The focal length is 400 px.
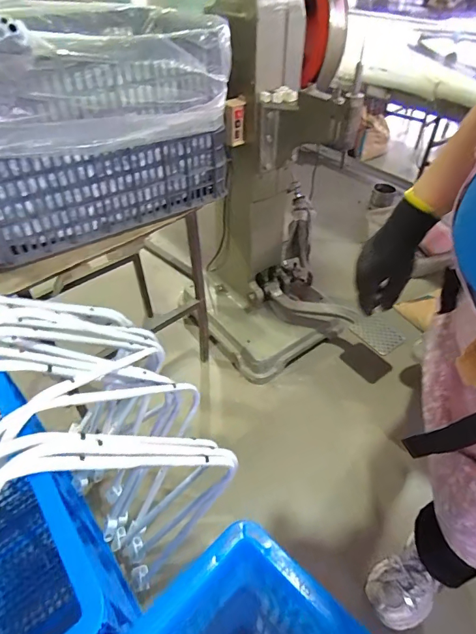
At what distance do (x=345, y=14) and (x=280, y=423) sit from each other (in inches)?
50.26

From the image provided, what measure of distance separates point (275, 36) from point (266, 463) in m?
1.199

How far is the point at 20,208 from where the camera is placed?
0.814 metres

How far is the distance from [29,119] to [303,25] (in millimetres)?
789

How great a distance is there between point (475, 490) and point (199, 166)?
891 millimetres

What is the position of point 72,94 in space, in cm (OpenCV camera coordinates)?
(-30.4, -40.7, 71.2)

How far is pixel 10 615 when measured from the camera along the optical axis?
3.097 feet

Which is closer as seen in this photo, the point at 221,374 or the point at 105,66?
the point at 105,66

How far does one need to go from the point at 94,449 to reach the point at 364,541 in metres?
0.847

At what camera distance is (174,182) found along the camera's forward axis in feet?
3.207

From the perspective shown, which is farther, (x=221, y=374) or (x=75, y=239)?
(x=221, y=374)

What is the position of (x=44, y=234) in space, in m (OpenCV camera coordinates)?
(-0.429, -0.185, 0.883)

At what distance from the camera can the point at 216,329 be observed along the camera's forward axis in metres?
1.622

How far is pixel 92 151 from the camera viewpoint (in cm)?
80.1

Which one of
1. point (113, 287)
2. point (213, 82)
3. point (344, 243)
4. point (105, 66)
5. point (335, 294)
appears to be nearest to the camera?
point (105, 66)

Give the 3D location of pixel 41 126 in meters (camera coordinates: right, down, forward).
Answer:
(-0.363, -0.352, 0.723)

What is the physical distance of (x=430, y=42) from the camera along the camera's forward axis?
1.797 m

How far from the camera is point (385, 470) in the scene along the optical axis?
49.49 inches

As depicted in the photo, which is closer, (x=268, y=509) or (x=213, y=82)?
(x=213, y=82)

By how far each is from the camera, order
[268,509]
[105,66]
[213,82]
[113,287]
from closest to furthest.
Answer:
1. [105,66]
2. [213,82]
3. [268,509]
4. [113,287]

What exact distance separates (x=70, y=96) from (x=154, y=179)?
0.885 feet

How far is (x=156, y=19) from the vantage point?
1.074 meters

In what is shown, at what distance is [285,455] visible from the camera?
1262mm
